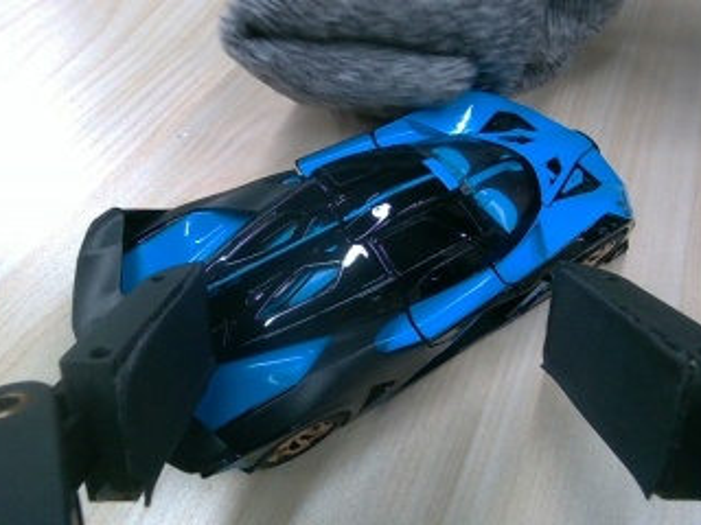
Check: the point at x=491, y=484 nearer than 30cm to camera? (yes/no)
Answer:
yes
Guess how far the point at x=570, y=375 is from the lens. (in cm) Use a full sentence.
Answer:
The estimated depth of the point at x=570, y=375 from the camera is 9.0cm.
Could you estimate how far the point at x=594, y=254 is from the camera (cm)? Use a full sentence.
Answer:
The camera depth at the point at x=594, y=254 is 13.0cm.
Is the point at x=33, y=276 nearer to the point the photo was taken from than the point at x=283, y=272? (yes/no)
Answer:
no
